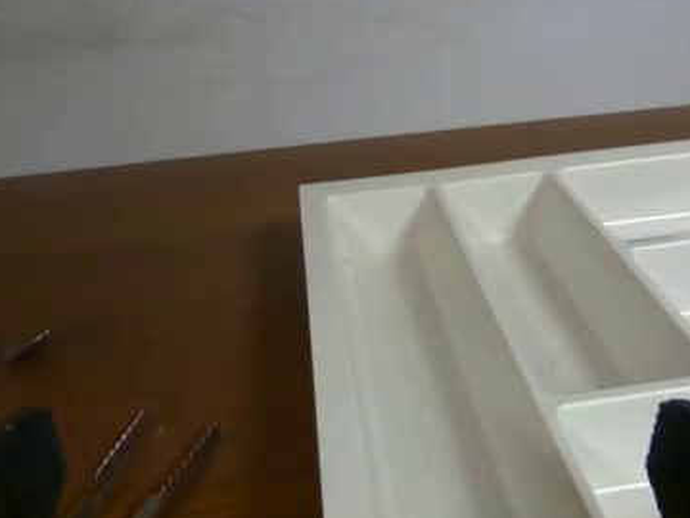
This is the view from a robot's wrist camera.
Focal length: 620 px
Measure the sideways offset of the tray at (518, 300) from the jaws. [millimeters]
99 mm to the right
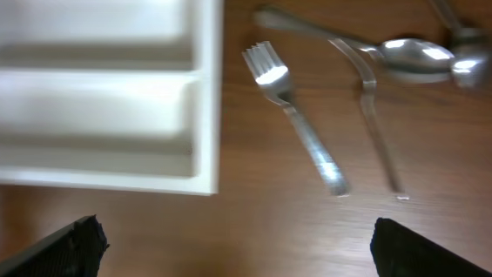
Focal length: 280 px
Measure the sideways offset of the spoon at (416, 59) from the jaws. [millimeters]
184 mm to the right
